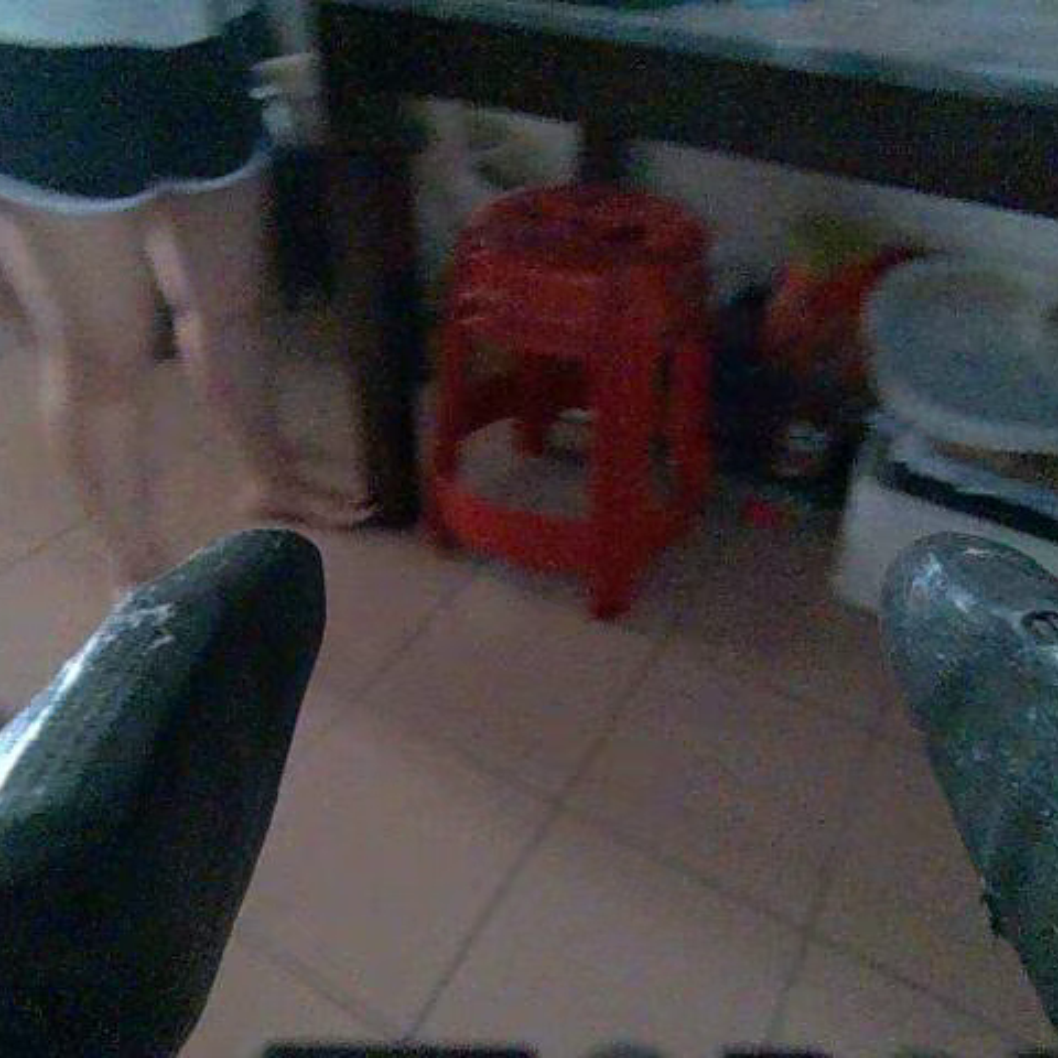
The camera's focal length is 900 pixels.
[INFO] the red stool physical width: 12.8 inches
